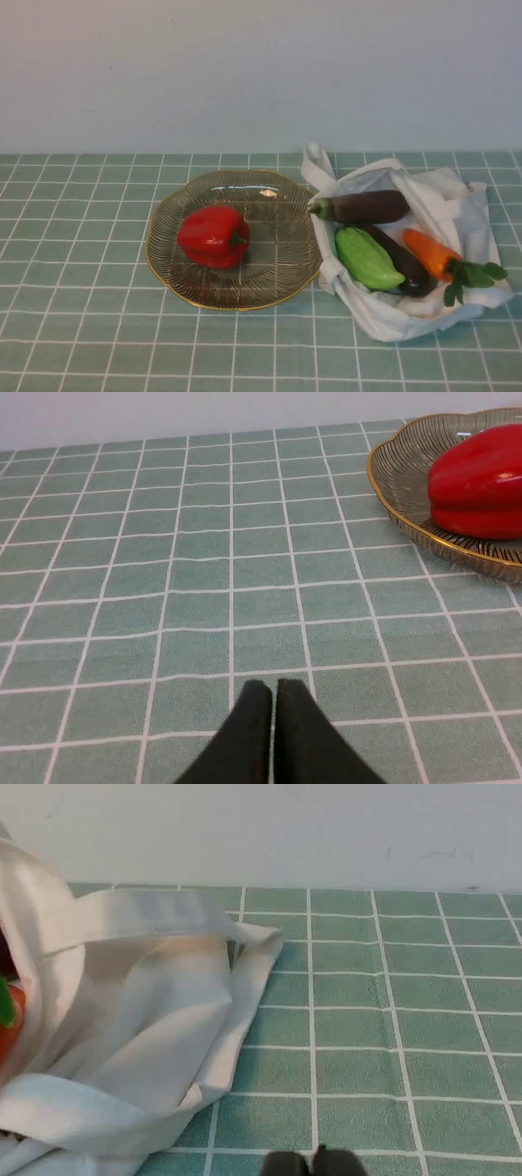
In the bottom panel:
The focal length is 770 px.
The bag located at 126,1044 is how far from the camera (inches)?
13.7

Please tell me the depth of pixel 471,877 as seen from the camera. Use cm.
57.9

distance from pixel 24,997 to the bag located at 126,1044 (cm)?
4.9

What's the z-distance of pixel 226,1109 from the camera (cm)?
37.1

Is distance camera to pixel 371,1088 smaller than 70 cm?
Yep.

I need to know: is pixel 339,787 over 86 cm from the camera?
Nope.

